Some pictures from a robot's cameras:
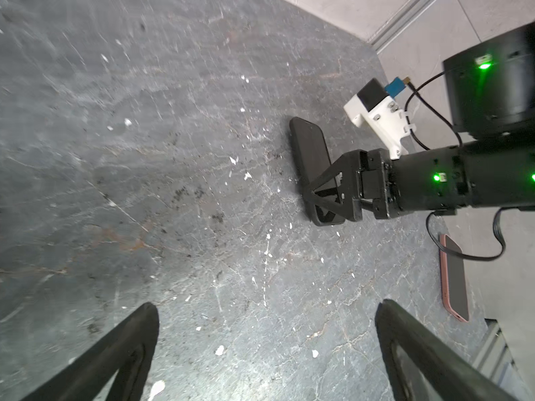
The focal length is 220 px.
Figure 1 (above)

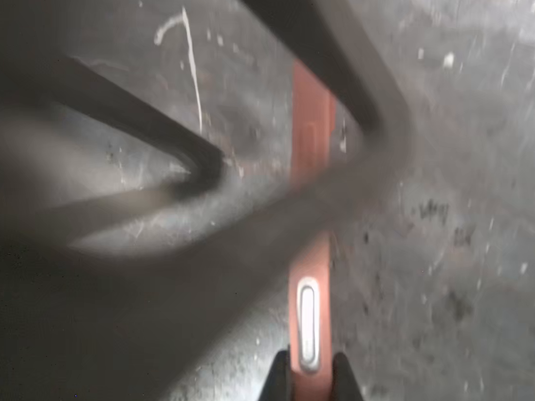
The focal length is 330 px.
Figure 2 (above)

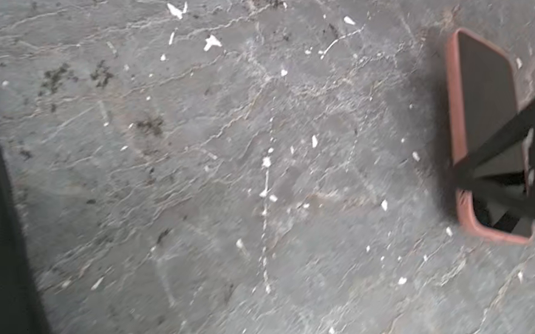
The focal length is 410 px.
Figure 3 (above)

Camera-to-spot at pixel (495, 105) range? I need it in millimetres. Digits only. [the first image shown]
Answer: 157
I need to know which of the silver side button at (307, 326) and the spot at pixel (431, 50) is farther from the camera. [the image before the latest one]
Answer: spot at pixel (431, 50)
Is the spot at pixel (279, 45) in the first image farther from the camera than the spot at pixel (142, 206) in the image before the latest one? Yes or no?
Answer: yes
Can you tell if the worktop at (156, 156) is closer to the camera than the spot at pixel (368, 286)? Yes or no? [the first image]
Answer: yes
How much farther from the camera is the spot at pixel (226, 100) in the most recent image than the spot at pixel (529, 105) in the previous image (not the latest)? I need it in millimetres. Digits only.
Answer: 79
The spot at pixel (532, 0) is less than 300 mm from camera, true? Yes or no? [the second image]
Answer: yes
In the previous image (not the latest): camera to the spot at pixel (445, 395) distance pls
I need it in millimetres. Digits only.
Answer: 147
